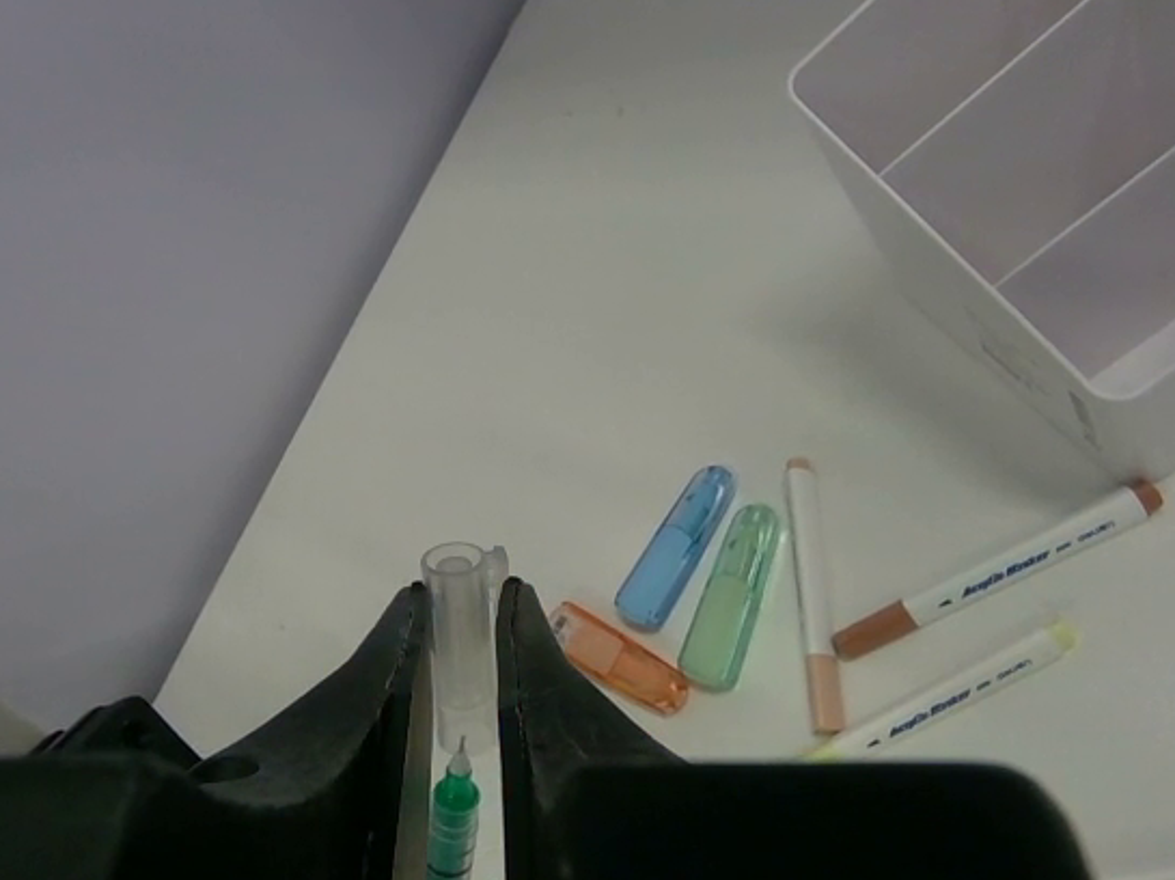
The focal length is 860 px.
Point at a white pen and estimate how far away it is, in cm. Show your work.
Location: (800, 479)
Endpoints: (797, 457), (829, 732)
Size in pixels = √((829 - 797)² + (732 - 457)²) = 277 px
True size ≈ 12.3 cm
Depth = focal length × true size / size in pixels = 860 × 12.3 / 277 = 38.2 cm
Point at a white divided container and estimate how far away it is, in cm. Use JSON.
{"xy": [997, 113], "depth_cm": 28.3}
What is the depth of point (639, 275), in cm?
51.0
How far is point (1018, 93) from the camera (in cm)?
27.9
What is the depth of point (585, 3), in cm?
67.0
